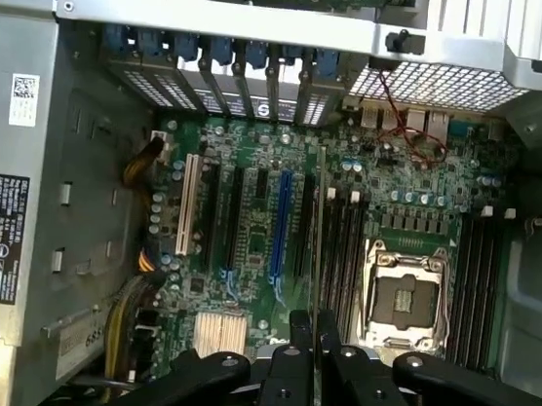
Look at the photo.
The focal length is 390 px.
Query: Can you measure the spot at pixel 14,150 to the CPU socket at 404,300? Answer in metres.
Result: 0.302 metres
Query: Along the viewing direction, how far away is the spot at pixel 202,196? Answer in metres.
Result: 0.337 metres
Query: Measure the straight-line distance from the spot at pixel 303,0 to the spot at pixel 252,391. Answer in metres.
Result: 0.324 metres
